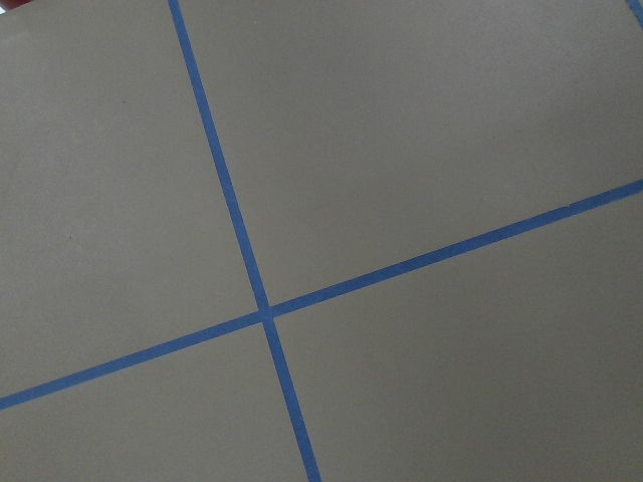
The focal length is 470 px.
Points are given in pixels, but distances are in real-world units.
The direct distance between the spot at pixel <177, 293> and the spot at pixel <134, 271> works out to 5 cm.
The Euclidean distance from the spot at pixel <261, 371> to the spot at pixel <242, 21> measures 34 cm.
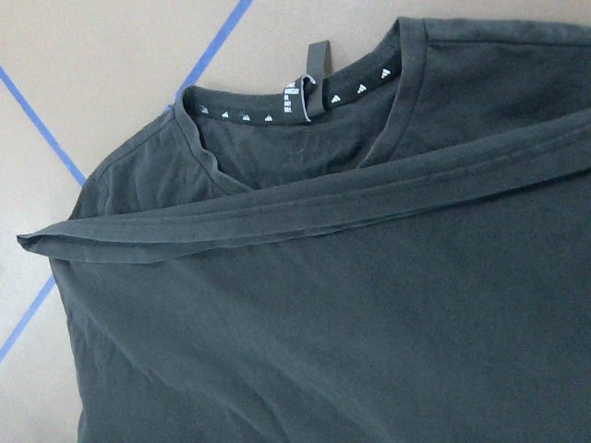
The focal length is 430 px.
The direct distance between the spot at pixel <127, 393> and the spot at pixel <237, 126> works out to 27 cm.
The Euclidean distance from the spot at pixel <295, 217> to the spot at pixel <320, 244> measures 3 cm.
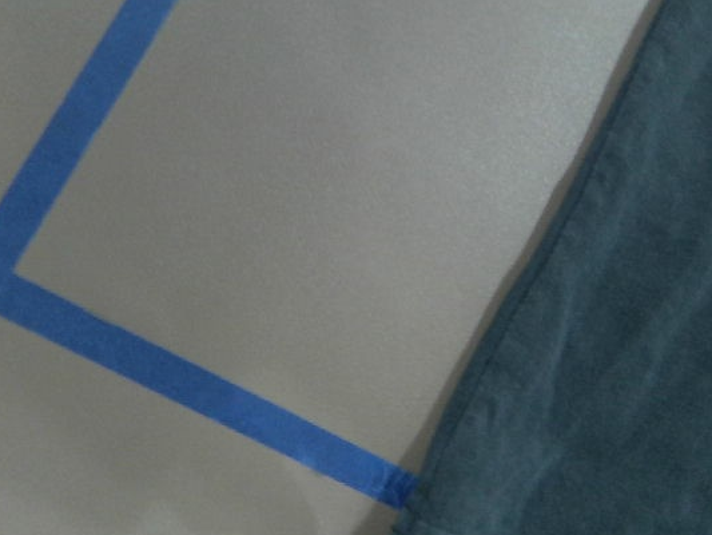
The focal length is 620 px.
The direct distance between the spot at pixel <251, 343> and the spot at pixel <364, 408> works out to 4 cm.
The Euclidean distance from the spot at pixel <313, 385> to the spot at pixel <30, 463> measures 7 cm.
